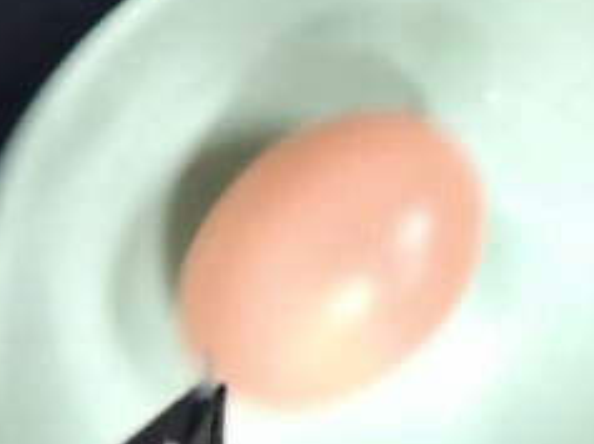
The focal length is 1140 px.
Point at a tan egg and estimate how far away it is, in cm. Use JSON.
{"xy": [337, 254], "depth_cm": 19.6}
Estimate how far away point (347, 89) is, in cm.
20.4
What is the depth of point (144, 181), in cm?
18.5
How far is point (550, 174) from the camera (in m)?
0.219
